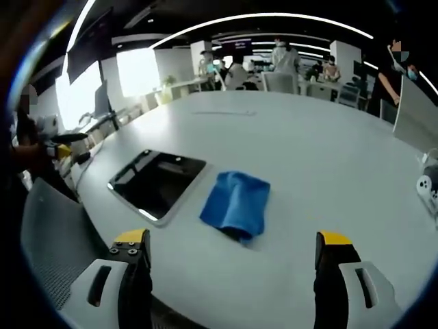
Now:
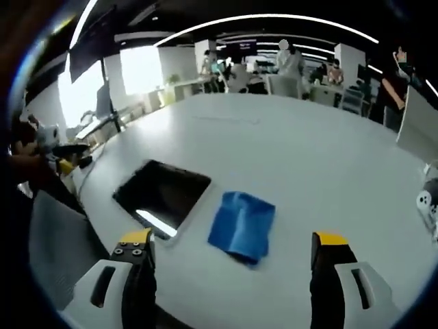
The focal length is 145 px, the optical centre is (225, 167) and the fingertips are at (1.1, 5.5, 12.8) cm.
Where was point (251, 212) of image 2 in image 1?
[245, 190]
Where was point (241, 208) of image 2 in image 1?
[236, 185]
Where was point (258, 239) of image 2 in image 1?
[253, 216]
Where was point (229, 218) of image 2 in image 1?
[223, 196]
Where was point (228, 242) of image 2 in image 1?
[221, 219]
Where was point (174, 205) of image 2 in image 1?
[169, 189]
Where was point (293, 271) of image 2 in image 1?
[292, 250]
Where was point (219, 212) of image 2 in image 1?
[213, 190]
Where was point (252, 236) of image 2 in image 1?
[246, 213]
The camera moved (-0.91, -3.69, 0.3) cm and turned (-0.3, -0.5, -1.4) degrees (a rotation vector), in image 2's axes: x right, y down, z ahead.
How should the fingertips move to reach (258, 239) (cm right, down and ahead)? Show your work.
In image 1: (253, 216)
Lens distortion: too large to triangulate
Depth ≈ 17.4 cm
Right of the camera ≈ 4.4 cm
Down from the camera ≈ 9.6 cm
Offset = (right, down, depth) - fingertips = (4.4, 9.6, 17.4) - (1.1, 5.5, 12.8) = (3.3, 4.1, 4.6) cm
If I closed now, would that point be between the fingertips? no
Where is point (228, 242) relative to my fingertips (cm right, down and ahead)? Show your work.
In image 1: (221, 219)
Lens distortion: too large to triangulate
Depth ≈ 18.8 cm
Right of the camera ≈ 0.4 cm
Down from the camera ≈ 10.8 cm
Offset = (right, down, depth) - fingertips = (0.4, 10.8, 18.8) - (1.1, 5.5, 12.8) = (-0.7, 5.3, 6.0) cm
If I closed now, would that point be between the fingertips? no
